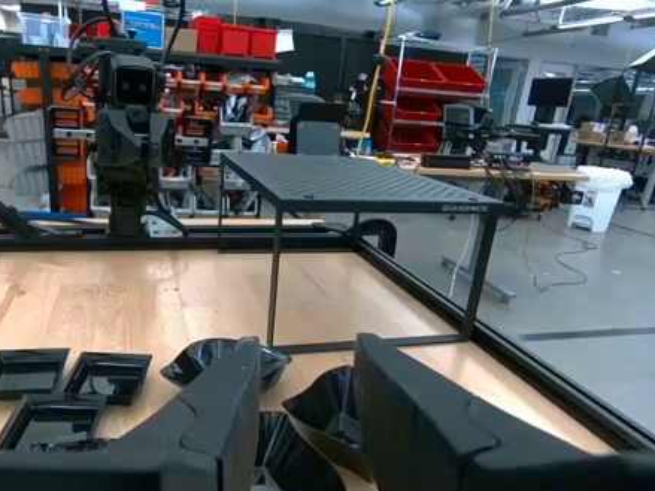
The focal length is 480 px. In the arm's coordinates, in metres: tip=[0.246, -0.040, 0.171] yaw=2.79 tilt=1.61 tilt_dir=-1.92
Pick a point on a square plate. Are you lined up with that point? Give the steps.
Square plate: pixel (52, 423)
Where the gripper would land if lowered vertically: below the image
Gap right in the image ≈ -0.148 m
Gap up in the image ≈ 0.200 m
Image right, in the arm's axes = (cos(yaw), sin(yaw)) = (cos(2.79), sin(2.79)) = (-0.939, 0.344)
Image up, in the arm's axes = (-sin(yaw), cos(yaw)) = (-0.344, -0.939)
Move = gap right × image right + gap up × image up = -0.148 × (-0.939, 0.344) + 0.200 × (-0.344, -0.939) = (0.070, -0.239) m
New position = tip + move = (0.246, -0.040) + (0.070, -0.239) = (0.316, -0.279) m
Length of the move = √(0.070² + (-0.239)²) = 0.249 m
Lined up (within 0.02 m)? 0.249 ≥ 0.02, so no
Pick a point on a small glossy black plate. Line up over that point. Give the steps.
Small glossy black plate: pixel (23, 372)
Where the gripper would land if lowered vertically: below the image
Gap right in the image ≈ -0.197 m
Gap up in the image ≈ 0.262 m
Image right, in the arm's axes = (cos(yaw), sin(yaw)) = (cos(2.79), sin(2.79)) = (-0.939, 0.344)
Image up, in the arm's axes = (-sin(yaw), cos(yaw)) = (-0.344, -0.939)
Move = gap right × image right + gap up × image up = -0.197 × (-0.939, 0.344) + 0.262 × (-0.344, -0.939) = (0.095, -0.314) m
New position = tip + move = (0.246, -0.040) + (0.095, -0.314) = (0.341, -0.354) m
Length of the move = √(0.095² + (-0.314)²) = 0.328 m
Already lined up (within 0.02 m)? 0.328 ≥ 0.02, so no
